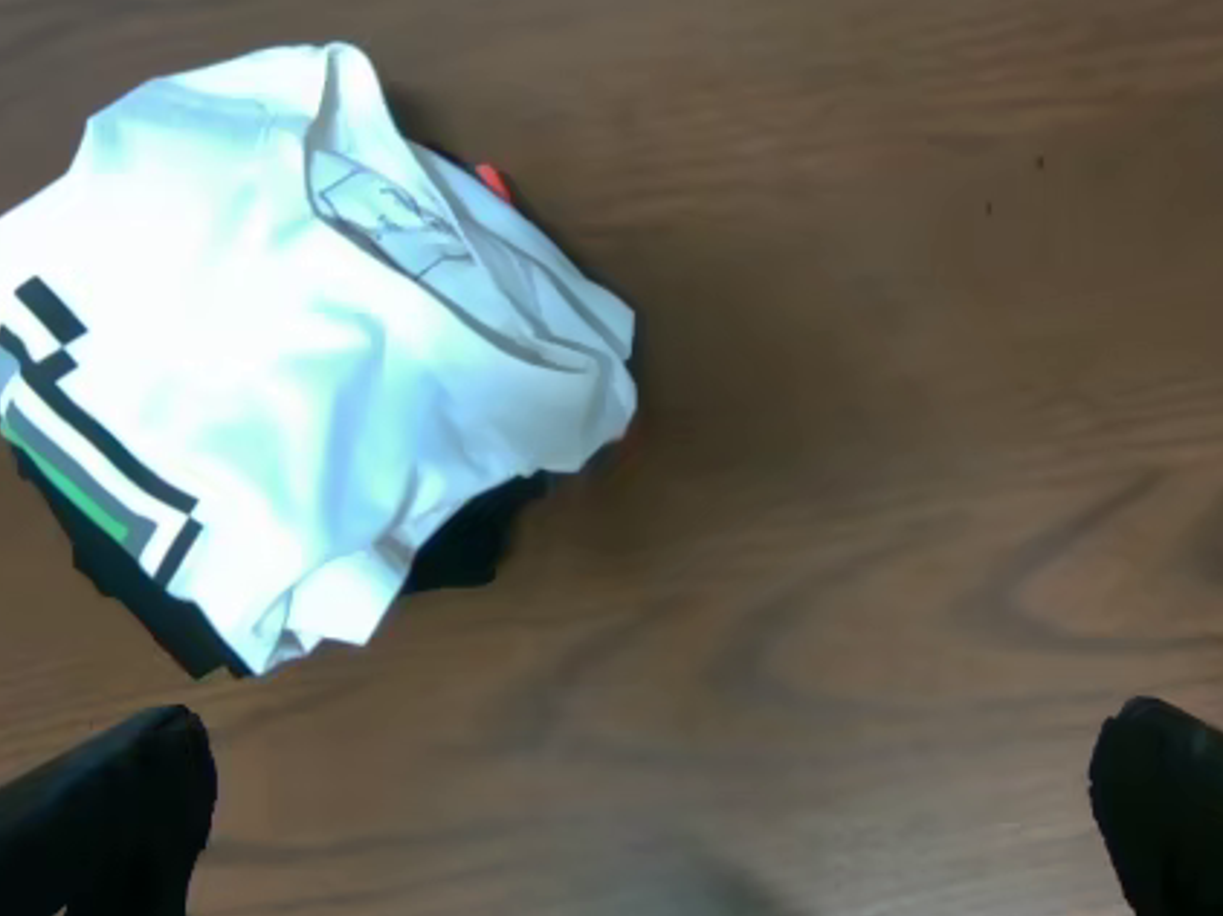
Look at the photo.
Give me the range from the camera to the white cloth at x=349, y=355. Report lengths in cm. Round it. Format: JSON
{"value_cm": 32}

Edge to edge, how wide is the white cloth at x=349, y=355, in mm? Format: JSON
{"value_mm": 177}

